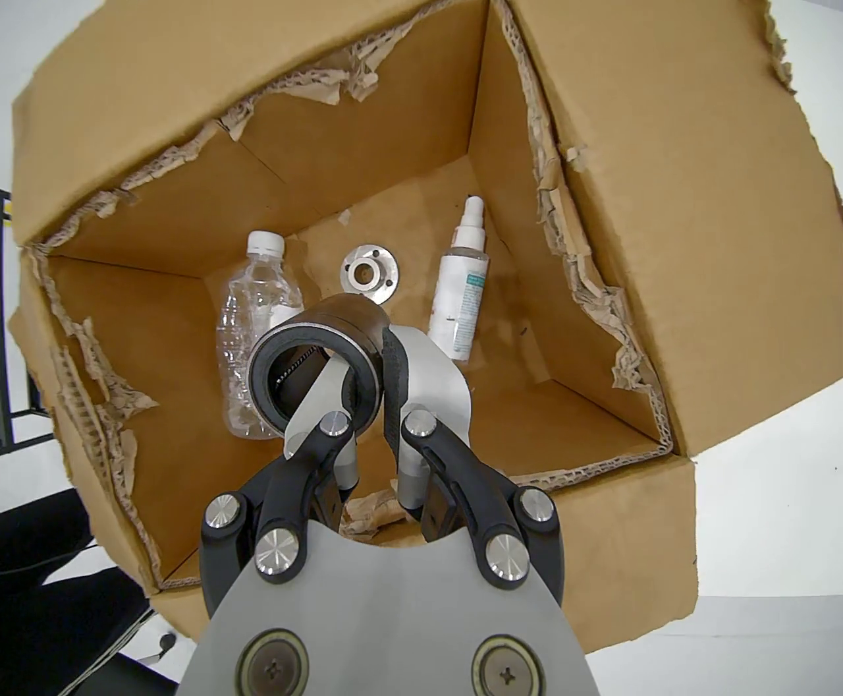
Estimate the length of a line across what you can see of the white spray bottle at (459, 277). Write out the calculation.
True size ≈ 3.8 cm
Endpoints: (438, 273), (484, 282)
Size in pixels = sqrt((484 - 438)^2 + (282 - 273)^2) = 47 px
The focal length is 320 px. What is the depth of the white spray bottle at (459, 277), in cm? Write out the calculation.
Depth = focal length * true size / size in pixels = 320 * 3.8 / 47 = 25.9 cm
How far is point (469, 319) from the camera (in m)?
0.258
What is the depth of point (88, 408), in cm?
19.8
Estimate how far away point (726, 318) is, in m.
0.124
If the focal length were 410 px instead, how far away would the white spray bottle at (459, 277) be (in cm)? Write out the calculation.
Depth = focal length * true size / size in pixels = 410 * 3.8 / 47 = 33.1 cm
